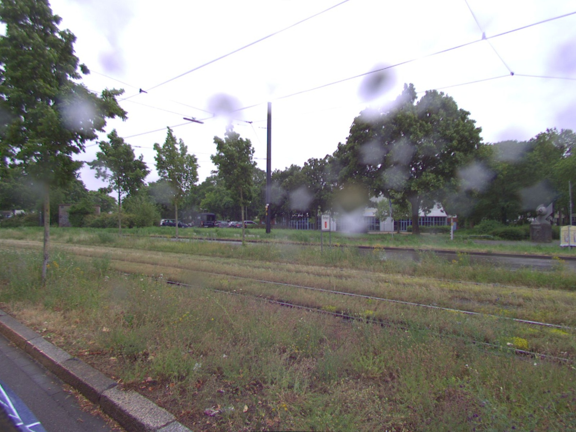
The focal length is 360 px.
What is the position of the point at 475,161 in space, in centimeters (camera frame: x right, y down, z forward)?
(1432, -404, 2743)

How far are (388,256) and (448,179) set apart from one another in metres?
19.5

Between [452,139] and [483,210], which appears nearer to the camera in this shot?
[452,139]

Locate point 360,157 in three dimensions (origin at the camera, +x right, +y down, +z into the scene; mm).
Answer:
(6150, -4829, 30277)

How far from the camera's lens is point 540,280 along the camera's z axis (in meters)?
8.26

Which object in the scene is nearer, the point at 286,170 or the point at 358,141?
the point at 358,141

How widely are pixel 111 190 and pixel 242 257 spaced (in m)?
14.5

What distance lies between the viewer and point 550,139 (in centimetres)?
6498

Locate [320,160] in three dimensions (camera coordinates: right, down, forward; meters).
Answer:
(4.30, -7.10, 47.14)

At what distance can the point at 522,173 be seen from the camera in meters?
47.0

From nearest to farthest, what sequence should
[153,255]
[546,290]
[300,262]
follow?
[546,290] < [300,262] < [153,255]

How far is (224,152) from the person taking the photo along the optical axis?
57.6ft

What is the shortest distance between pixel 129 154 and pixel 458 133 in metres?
23.9

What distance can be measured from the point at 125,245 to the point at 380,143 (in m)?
19.7

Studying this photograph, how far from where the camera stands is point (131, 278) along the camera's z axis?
28.7 feet

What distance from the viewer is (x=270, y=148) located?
30.9m

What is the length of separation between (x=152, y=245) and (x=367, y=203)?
21.4 metres

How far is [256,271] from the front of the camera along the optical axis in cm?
1004

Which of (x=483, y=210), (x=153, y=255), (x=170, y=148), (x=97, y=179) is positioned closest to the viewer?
(x=153, y=255)

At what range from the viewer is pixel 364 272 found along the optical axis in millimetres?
9983

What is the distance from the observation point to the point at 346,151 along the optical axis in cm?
3730

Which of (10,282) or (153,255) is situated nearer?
(10,282)

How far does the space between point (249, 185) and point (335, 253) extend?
693 centimetres
